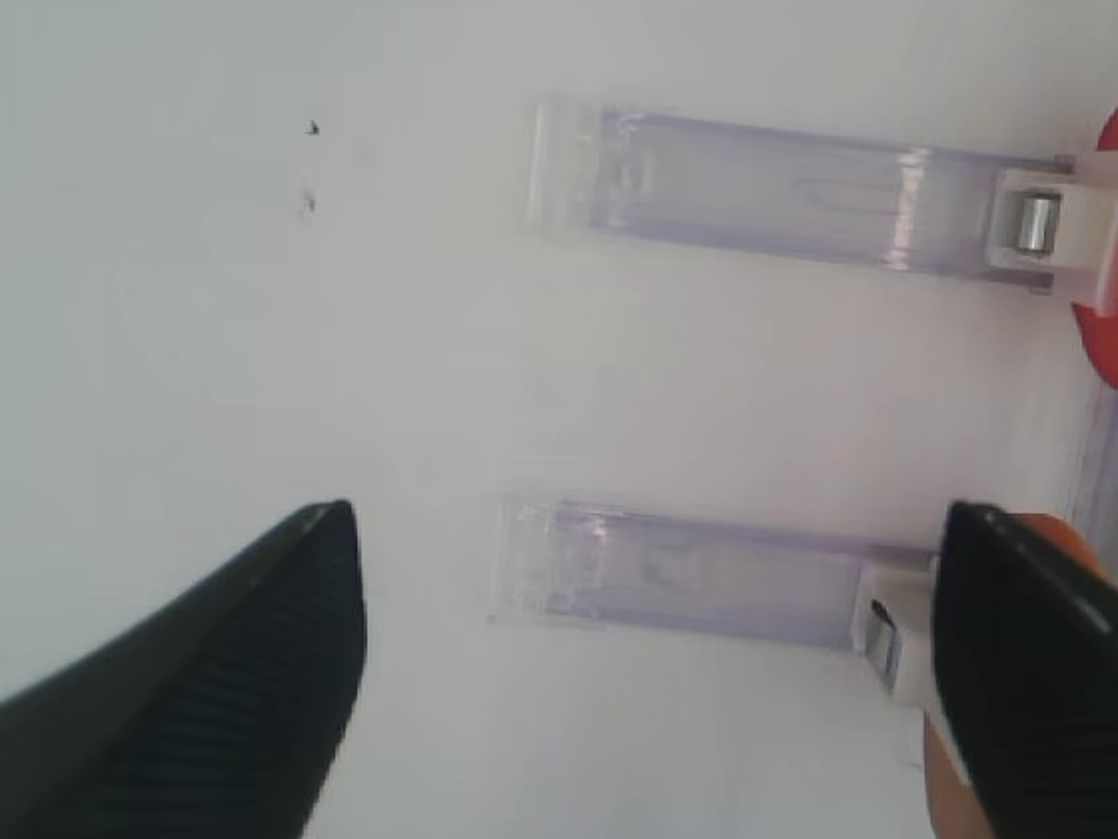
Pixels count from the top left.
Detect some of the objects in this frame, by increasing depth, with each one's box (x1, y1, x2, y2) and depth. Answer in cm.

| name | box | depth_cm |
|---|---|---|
| white plastic slider block | [852, 563, 970, 783] | 26.0 |
| clear plastic slider track | [531, 100, 1072, 290] | 27.0 |
| clear plastic slider track | [491, 497, 934, 649] | 28.9 |

